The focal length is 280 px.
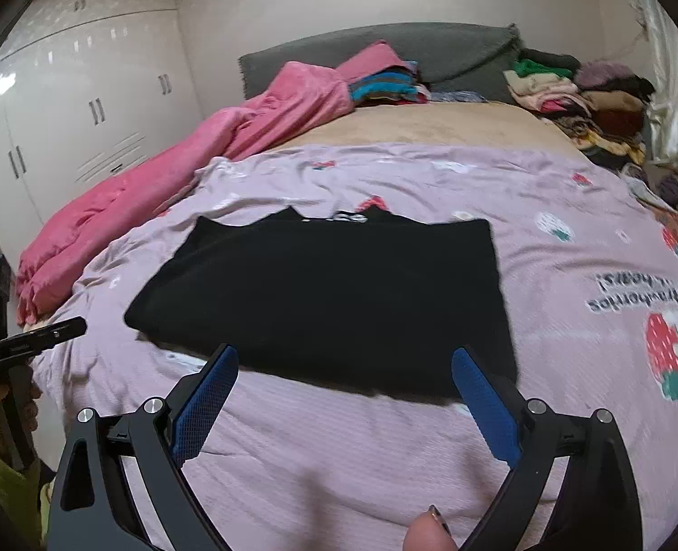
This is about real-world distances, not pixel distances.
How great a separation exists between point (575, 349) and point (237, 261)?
38.6 centimetres

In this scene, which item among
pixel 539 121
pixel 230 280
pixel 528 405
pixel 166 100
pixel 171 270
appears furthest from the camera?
pixel 166 100

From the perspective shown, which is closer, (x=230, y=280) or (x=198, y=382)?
(x=198, y=382)

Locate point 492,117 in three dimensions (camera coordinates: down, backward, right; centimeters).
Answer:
(-72.1, -96.3, 69.3)

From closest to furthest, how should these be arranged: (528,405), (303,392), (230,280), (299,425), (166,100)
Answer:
(528,405) < (299,425) < (303,392) < (230,280) < (166,100)

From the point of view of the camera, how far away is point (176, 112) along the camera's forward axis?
2.019 m

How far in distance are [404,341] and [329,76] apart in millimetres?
1608

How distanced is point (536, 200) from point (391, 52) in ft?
5.285

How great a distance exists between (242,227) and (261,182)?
195mm

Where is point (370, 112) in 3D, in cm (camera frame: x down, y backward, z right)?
(-84.3, -124.7, 15.8)

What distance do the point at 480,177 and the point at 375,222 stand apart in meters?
0.260

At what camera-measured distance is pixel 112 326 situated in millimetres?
307

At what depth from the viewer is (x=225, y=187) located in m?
0.571

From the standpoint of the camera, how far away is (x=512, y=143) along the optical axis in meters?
0.652

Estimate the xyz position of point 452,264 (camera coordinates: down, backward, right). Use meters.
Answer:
(-0.011, -0.272, 0.118)

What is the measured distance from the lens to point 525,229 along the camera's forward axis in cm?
31.1

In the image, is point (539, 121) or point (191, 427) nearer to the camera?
point (191, 427)

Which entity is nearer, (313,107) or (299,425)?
(299,425)

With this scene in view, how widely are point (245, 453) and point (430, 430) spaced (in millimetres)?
135

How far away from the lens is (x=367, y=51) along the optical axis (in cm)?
140.3

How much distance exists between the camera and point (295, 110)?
3.378ft

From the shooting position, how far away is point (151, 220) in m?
0.593

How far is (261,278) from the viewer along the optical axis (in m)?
0.301
